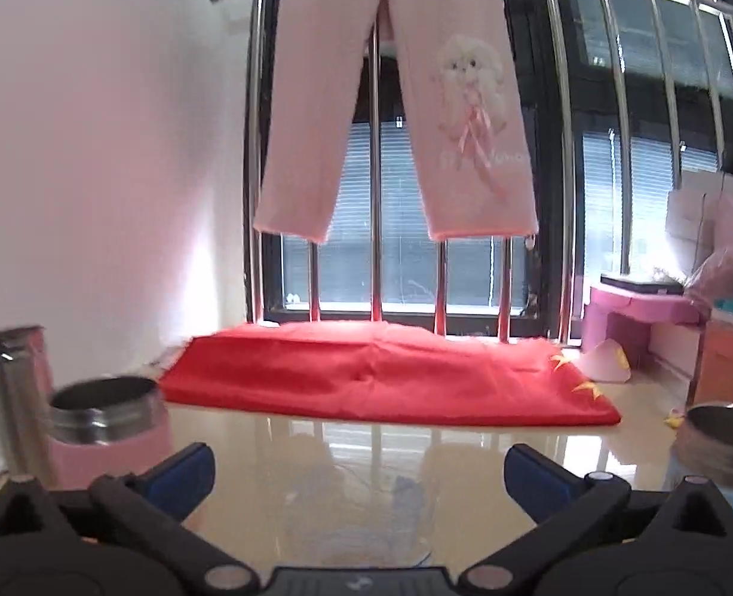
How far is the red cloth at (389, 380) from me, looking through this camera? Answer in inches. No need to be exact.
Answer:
24 in
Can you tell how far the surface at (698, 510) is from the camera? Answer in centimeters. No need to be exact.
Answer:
6 cm
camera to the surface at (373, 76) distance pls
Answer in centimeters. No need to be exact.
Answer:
85 cm
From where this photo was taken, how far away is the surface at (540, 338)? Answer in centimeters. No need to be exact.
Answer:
86 cm
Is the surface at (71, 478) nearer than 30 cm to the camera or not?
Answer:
yes
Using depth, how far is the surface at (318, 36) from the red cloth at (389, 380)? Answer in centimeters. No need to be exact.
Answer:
69 cm
